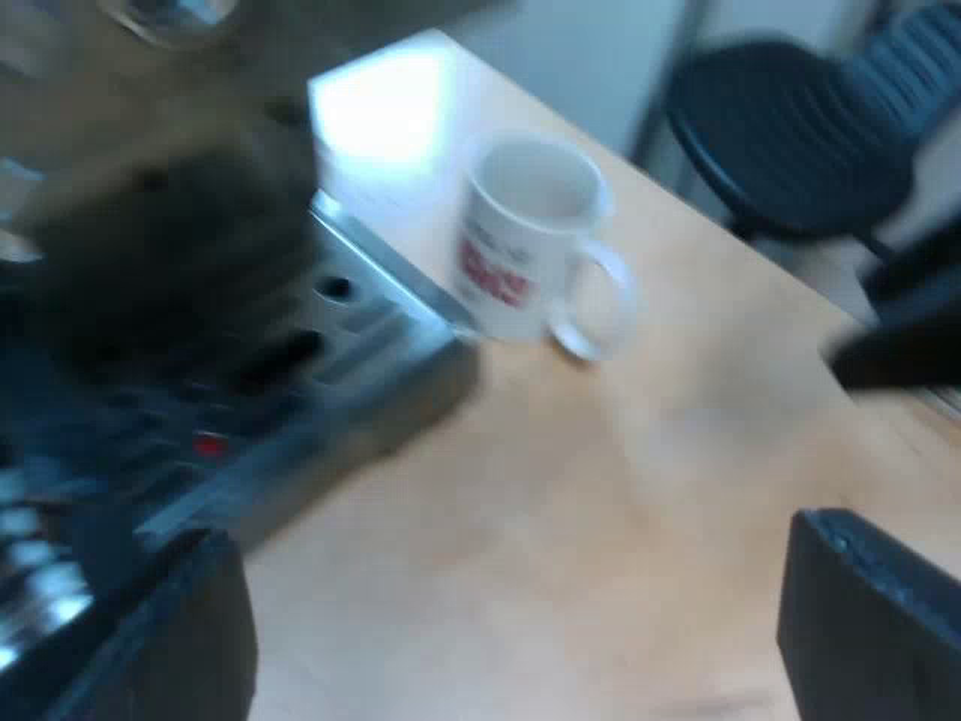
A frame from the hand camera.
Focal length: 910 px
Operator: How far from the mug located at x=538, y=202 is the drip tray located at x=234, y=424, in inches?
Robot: Straight line: 9.5 inches.
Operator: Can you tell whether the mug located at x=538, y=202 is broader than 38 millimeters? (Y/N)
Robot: Y.
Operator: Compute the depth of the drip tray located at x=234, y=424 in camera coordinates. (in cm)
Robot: That's 41.4 centimeters.
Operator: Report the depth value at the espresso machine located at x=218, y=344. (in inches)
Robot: I'd estimate 17.3 inches.
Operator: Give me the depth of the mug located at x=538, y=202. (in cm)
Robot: 55.7 centimeters or so.
